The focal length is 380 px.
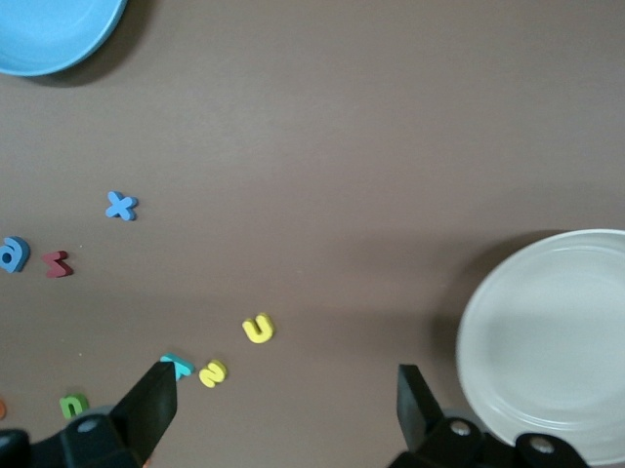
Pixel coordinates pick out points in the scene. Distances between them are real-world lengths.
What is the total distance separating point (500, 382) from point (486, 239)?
0.422ft

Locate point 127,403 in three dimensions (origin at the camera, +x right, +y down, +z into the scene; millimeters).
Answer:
(-59, 53, 118)

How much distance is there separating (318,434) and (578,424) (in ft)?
0.76

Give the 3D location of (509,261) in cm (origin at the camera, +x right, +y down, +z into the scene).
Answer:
(15.1, 2.0, 29.1)

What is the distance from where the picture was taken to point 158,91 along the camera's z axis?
1.095ft

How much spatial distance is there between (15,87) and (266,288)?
0.30m

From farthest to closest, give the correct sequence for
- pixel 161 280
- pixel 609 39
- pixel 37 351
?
1. pixel 37 351
2. pixel 161 280
3. pixel 609 39

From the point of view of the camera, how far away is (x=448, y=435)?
0.10m

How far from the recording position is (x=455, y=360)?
335 millimetres

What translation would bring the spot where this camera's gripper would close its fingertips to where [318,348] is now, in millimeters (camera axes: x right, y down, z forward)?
(14, 46, 188)

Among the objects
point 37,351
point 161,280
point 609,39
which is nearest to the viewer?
point 609,39

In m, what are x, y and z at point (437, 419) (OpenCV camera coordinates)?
(0.037, 0.055, 0.113)

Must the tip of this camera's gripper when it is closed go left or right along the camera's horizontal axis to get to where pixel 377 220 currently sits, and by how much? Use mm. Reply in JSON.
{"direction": "right", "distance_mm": 65}

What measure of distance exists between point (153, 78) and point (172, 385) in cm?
28.7

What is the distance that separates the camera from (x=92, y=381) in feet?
1.28

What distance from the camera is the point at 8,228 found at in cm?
37.4

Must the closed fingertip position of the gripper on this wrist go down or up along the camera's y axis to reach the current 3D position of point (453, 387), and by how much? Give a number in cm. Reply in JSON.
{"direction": "down", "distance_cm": 7.8}

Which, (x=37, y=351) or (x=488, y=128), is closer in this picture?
(x=488, y=128)

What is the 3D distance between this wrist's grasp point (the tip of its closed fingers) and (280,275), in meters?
0.18

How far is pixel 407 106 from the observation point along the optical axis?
308mm

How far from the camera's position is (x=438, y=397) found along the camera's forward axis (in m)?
0.34

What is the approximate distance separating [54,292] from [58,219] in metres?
0.08

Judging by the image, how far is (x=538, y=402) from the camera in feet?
1.08

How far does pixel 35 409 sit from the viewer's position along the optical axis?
40.5cm

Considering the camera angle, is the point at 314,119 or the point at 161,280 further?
the point at 161,280

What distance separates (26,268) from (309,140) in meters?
0.31

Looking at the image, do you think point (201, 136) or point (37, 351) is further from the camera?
point (37, 351)
